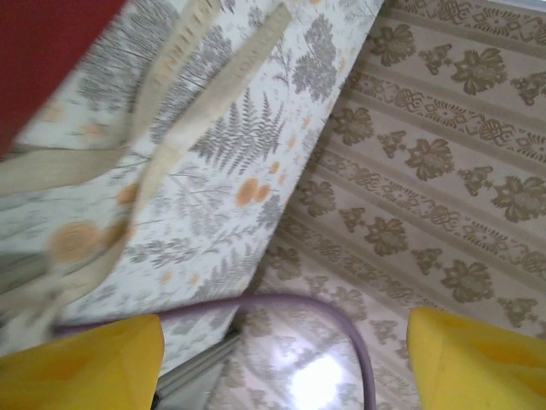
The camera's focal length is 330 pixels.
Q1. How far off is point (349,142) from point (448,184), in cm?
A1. I get 17.2cm.

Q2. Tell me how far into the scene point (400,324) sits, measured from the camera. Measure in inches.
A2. About 21.3in.

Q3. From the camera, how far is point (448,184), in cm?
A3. Roughly 50.4cm from the viewpoint.

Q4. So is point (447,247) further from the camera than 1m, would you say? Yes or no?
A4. no

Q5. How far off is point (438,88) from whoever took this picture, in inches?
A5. It's about 20.0in away.

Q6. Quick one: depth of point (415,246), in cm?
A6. 52.8cm, roughly.

